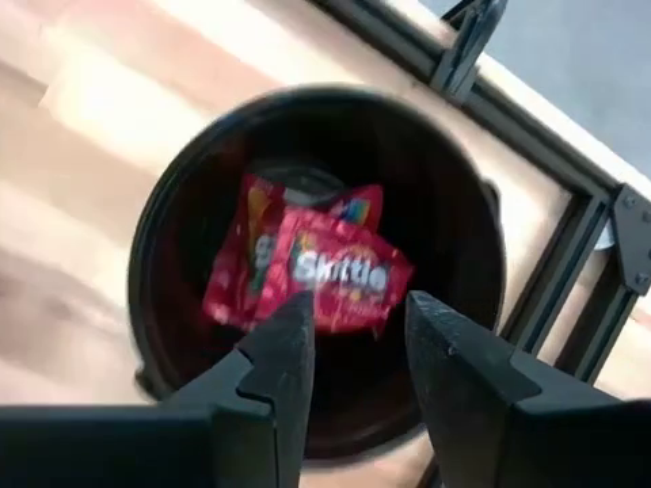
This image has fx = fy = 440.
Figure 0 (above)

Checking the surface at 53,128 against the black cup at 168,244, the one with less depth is the black cup at 168,244.
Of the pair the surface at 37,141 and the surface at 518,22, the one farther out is the surface at 518,22.
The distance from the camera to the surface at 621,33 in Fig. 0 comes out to 1297mm.
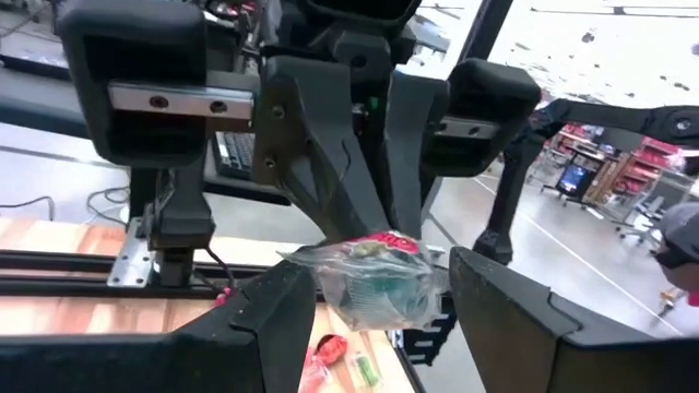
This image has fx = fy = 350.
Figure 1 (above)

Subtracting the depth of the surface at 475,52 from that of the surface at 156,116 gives -524mm.
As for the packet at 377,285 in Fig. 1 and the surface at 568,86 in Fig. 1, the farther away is the surface at 568,86 in Fig. 1.
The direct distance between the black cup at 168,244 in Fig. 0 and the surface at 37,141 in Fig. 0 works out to 133mm.
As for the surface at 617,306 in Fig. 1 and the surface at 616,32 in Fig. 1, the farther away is the surface at 616,32 in Fig. 1.
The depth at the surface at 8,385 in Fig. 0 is 249mm.
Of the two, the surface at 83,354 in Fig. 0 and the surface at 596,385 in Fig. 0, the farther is the surface at 596,385 in Fig. 0.
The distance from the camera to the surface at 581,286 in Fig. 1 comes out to 2955mm.
